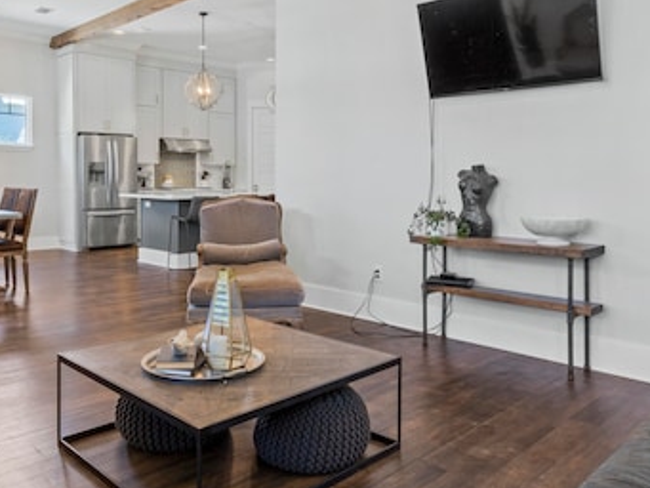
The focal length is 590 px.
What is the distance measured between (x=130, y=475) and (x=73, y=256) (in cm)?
654

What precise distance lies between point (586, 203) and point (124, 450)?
2799 millimetres

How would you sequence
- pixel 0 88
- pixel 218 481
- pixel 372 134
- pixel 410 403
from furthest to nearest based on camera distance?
pixel 0 88, pixel 372 134, pixel 410 403, pixel 218 481

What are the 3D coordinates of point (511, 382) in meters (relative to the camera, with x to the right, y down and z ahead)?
(1.01, 0.74, 3.35)

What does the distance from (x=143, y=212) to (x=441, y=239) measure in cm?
492

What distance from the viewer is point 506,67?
12.1 ft

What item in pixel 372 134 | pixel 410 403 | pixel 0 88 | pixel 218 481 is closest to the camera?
pixel 218 481

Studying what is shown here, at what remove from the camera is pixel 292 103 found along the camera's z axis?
5101 millimetres

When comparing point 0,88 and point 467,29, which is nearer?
point 467,29

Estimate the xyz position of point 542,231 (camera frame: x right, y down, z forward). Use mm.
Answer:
(1247, -83, 3480)

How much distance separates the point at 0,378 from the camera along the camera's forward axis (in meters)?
3.22

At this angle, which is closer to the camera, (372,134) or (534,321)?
(534,321)

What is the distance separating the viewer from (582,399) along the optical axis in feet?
10.2

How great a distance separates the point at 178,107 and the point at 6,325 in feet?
21.7

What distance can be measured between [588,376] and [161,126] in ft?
27.3

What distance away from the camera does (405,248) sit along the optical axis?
4.41 metres

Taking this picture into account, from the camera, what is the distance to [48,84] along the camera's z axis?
28.5 feet

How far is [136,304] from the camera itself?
5095mm

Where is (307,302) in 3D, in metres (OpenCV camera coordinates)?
(-0.16, 0.48, 5.12)

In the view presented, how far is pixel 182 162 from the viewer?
10485mm

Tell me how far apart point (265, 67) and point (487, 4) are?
24.6ft

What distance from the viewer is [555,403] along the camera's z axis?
120 inches

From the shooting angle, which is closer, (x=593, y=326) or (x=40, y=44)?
(x=593, y=326)
